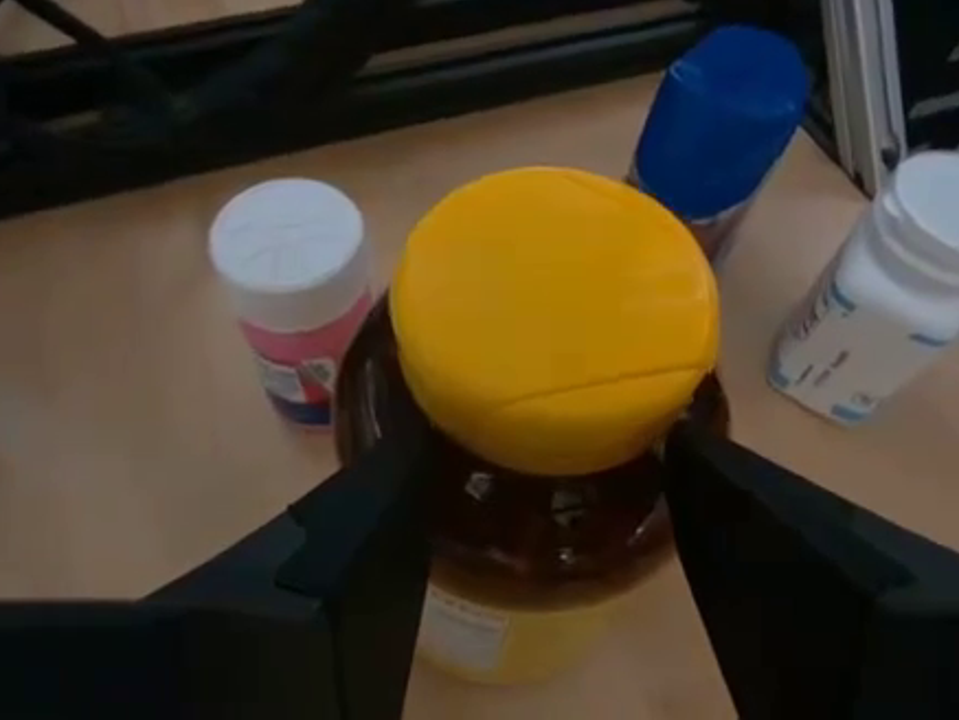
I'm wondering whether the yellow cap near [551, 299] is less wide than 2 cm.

no

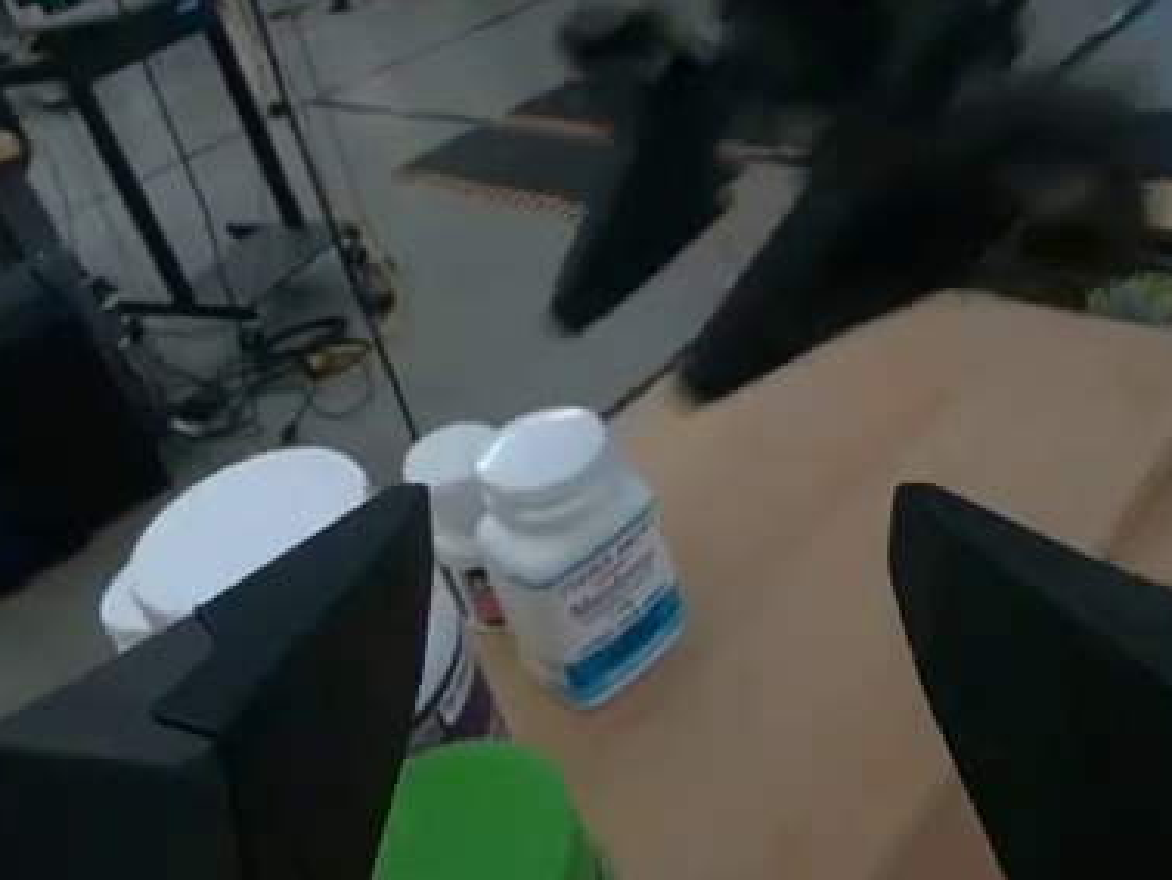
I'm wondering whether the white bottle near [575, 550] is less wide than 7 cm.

yes

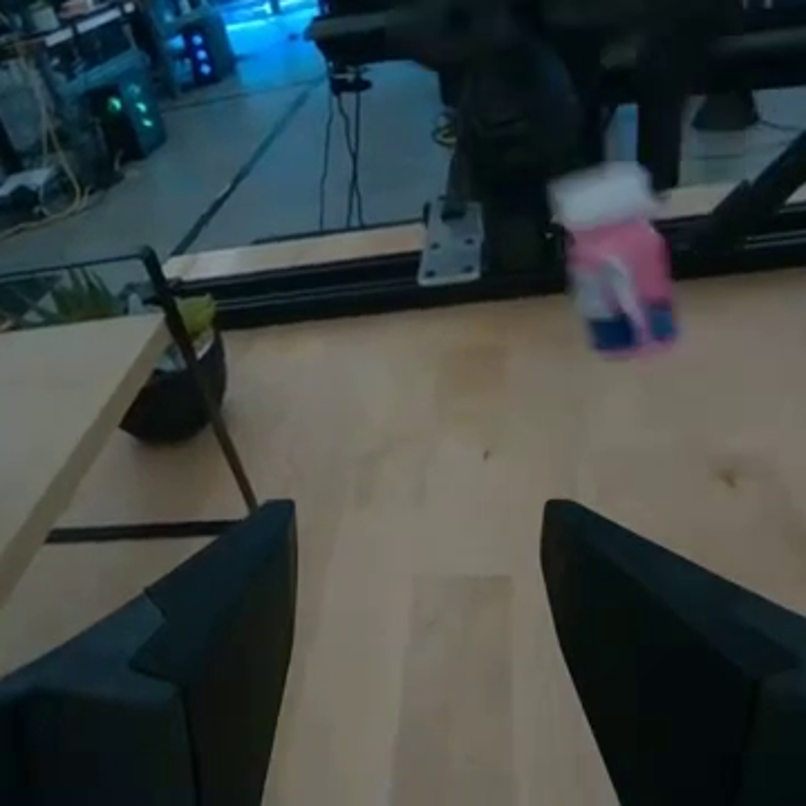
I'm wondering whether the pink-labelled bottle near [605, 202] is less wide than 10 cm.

yes

